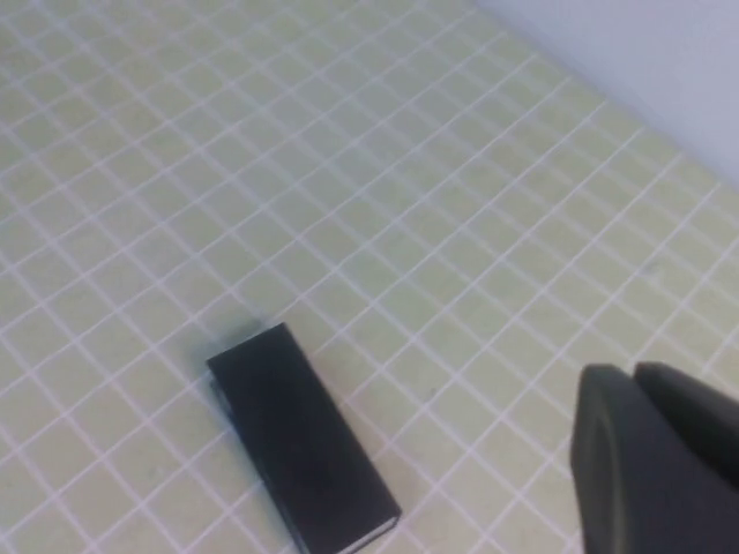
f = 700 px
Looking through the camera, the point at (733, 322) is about 0.657 m away.
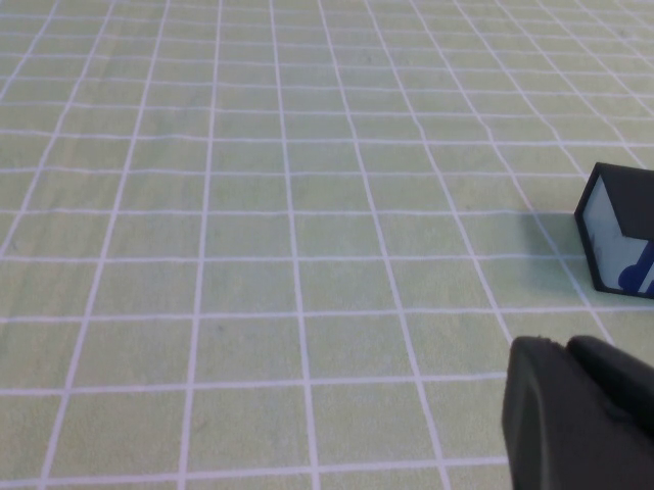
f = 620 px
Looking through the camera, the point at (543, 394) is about 0.087 m away.
